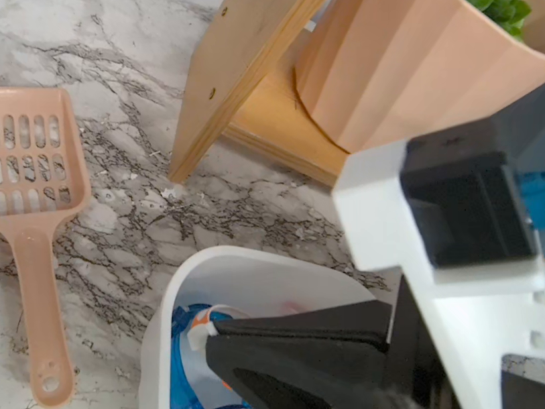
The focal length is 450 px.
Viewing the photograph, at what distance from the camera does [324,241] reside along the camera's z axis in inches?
16.42

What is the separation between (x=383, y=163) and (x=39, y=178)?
9.26 inches

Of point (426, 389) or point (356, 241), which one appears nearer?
point (356, 241)

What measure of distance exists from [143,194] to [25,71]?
13.2 centimetres

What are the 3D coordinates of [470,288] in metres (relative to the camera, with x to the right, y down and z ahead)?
(0.050, 0.020, 0.141)

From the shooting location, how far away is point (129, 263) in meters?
0.30

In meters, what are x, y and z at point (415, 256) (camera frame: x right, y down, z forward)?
(0.036, 0.012, 0.139)

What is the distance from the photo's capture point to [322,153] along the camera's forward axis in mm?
339

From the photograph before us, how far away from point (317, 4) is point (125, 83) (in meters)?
0.20

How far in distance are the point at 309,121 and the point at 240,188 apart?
0.08 meters

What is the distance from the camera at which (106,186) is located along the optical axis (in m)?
0.31

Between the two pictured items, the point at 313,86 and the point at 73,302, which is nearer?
the point at 73,302

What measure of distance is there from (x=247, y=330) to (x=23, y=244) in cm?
13.9

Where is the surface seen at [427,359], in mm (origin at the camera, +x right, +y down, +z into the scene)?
(49, 48, 177)

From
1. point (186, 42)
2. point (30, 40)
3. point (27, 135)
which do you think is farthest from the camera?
point (186, 42)

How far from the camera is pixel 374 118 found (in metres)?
0.32

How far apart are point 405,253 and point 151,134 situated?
0.870 feet

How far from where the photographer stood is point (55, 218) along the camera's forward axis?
0.26 meters

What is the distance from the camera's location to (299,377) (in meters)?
0.18

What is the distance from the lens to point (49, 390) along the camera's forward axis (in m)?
0.22

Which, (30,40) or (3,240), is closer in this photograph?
(3,240)

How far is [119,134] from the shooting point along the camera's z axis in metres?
0.34

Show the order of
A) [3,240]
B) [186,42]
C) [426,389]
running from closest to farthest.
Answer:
[426,389]
[3,240]
[186,42]
